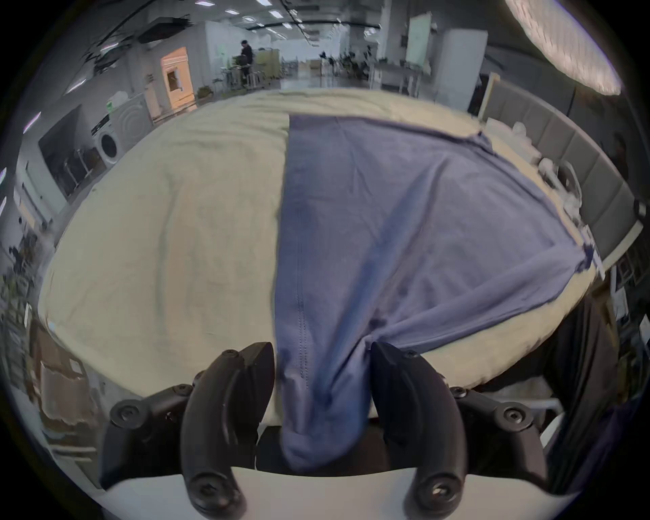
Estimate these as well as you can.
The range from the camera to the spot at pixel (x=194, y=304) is 13.2 centimeters.
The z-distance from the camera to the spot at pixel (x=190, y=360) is 11.0 centimeters.
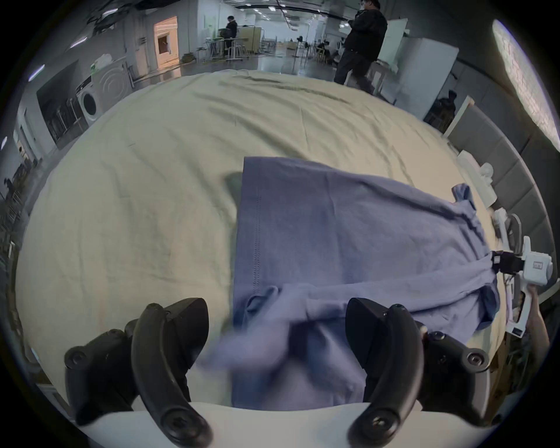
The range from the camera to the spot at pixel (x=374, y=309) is 7.3 centimeters.
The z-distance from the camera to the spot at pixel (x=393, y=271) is 14.2 centimeters.
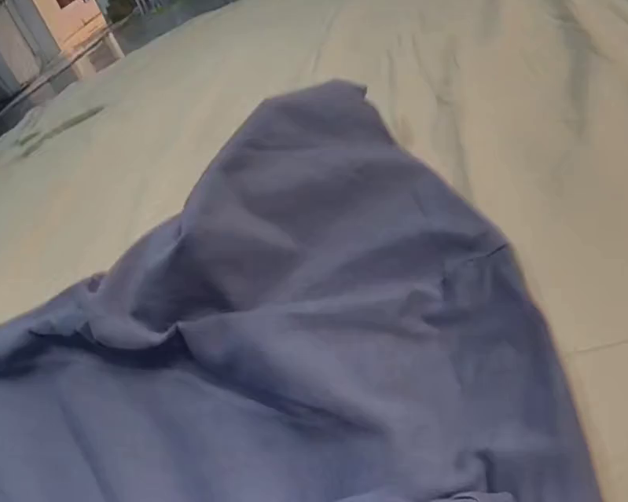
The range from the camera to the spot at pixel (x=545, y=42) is 28.3 centimeters.
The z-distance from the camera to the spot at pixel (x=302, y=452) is 12.9 centimeters.
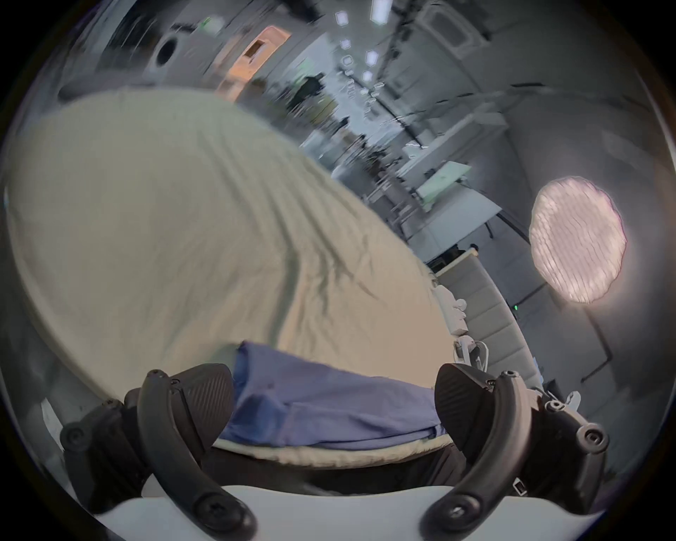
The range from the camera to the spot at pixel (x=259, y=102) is 330.1 centimeters.
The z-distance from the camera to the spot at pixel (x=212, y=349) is 17.9 centimeters.
